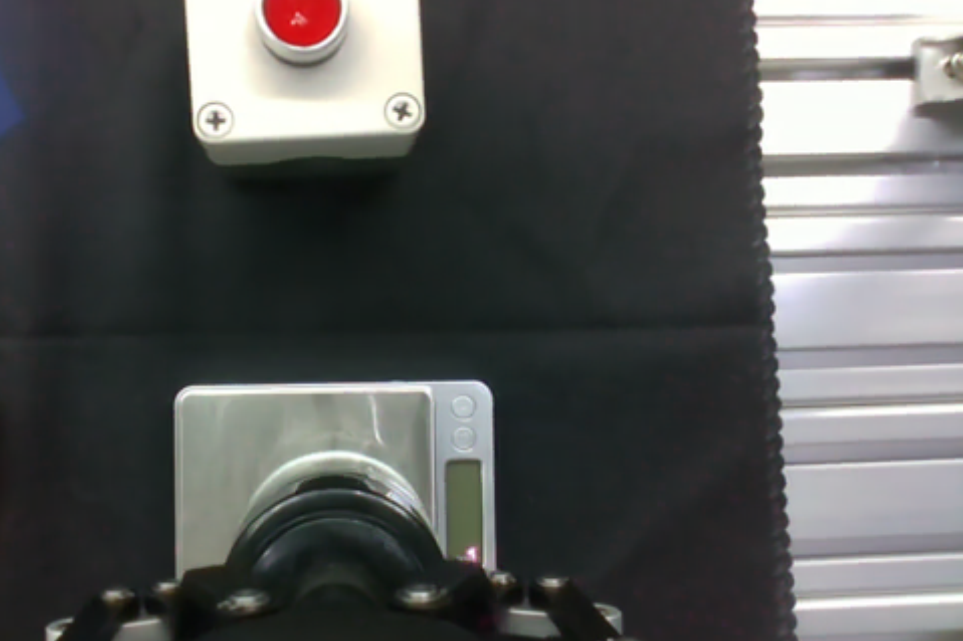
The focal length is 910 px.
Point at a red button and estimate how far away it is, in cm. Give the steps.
Location: (306, 9)
Edges: (262, 8), (342, 8)
Size in the image = 342 - 262 = 80 px
True size: about 2.4 cm
Depth = focal length * true size / size in the image = 910 * 2.4 / 80 = 27.3 cm
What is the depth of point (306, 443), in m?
0.362
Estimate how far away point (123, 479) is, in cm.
37.0
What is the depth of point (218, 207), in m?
0.372
